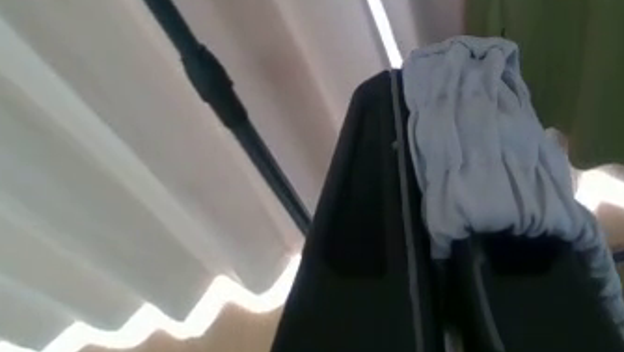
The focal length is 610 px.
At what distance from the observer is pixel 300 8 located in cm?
76.8

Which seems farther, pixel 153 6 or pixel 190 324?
pixel 190 324

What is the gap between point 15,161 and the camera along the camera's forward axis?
955mm

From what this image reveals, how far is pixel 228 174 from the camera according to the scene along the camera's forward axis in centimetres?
105.8

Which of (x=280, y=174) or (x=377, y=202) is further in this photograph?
(x=280, y=174)

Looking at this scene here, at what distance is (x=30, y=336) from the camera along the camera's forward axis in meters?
1.447

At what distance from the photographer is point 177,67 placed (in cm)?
84.9

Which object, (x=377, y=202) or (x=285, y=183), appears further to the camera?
(x=285, y=183)

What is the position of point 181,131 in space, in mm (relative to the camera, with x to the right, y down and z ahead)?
(-196, -70, 940)

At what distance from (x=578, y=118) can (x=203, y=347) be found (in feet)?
3.207

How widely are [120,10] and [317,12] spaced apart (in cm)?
24.1

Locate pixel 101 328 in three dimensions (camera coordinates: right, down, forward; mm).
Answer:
(-473, 341, 1468)

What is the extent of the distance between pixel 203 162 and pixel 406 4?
451 mm

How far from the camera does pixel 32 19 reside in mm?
708

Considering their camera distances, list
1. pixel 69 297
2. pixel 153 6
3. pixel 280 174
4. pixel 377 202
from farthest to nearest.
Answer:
pixel 69 297 > pixel 280 174 > pixel 153 6 > pixel 377 202

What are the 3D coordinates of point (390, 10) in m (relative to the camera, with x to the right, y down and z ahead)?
(0.095, -0.204, 0.731)

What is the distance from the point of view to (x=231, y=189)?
42.95 inches

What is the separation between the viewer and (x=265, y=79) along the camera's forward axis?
0.860 metres

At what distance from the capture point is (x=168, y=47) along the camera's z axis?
32.29 inches

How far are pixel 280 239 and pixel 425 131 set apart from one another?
1.198 metres

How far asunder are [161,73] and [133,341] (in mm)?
828

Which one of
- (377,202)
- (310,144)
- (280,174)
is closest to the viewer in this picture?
(377,202)

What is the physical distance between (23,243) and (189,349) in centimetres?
44.9
